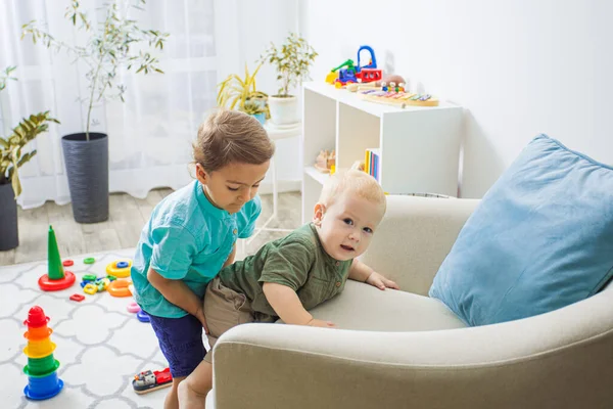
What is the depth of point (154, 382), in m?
2.18
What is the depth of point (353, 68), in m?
3.01
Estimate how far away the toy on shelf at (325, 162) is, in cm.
318.8
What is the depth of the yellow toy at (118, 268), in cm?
303.9
